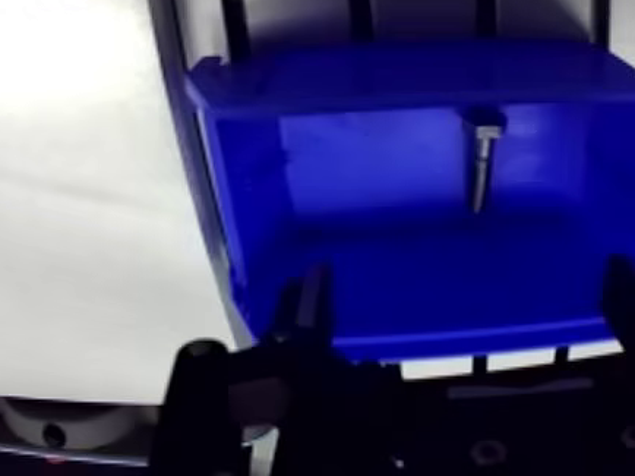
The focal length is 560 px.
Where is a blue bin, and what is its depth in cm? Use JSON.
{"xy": [335, 136], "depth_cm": 23.6}
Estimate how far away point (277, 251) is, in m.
0.24
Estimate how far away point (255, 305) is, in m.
0.22
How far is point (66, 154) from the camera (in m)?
0.22
